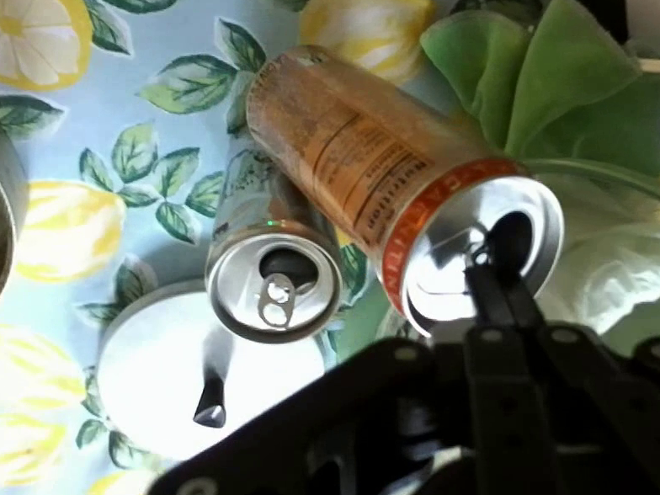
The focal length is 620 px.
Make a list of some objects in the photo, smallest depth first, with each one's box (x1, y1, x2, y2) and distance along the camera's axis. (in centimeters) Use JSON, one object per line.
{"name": "small silver can", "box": [205, 133, 343, 343], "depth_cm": 24.5}
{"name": "white pot lid", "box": [97, 280, 324, 460], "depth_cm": 40.8}

